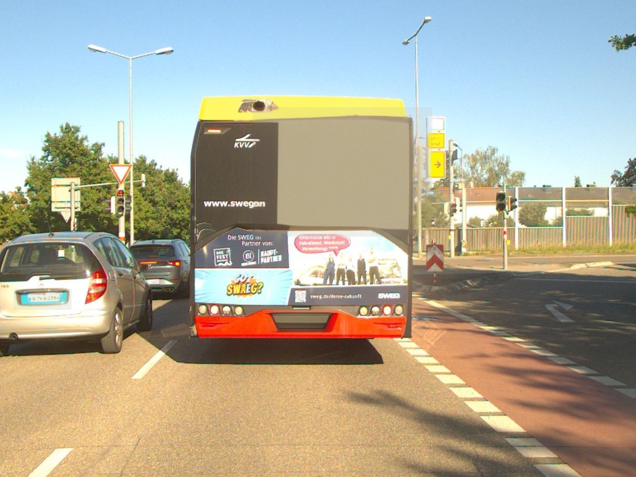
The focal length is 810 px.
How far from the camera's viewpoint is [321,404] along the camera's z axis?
7.46 meters

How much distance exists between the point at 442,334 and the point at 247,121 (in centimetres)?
541

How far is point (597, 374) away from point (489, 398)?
2098 millimetres

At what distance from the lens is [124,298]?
10.9 meters

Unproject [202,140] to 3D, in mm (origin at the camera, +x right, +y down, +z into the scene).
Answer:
(-1302, -1047, 9069)

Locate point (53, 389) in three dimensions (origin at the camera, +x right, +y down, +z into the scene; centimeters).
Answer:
(-274, 149, 834)

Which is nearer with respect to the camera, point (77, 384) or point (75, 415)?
point (75, 415)

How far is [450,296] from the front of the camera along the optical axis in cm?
2071

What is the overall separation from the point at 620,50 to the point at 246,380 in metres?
9.89

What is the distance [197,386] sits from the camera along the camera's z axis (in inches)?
325

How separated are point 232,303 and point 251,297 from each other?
23 centimetres

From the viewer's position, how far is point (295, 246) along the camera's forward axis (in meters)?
9.07

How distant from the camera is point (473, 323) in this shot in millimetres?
14688

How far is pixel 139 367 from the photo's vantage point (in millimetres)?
9459

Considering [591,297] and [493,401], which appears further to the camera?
[591,297]

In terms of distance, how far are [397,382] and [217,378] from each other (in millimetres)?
1925

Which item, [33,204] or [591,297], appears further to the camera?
[33,204]

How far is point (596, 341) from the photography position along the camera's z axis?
40.2ft

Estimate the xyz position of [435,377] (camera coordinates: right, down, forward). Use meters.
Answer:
(1.28, 1.45, 8.85)

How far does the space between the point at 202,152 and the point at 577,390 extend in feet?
15.4

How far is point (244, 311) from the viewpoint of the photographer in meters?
9.06

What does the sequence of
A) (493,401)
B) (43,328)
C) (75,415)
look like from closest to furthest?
(75,415) → (493,401) → (43,328)

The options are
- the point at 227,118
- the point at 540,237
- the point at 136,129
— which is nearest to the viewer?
the point at 227,118
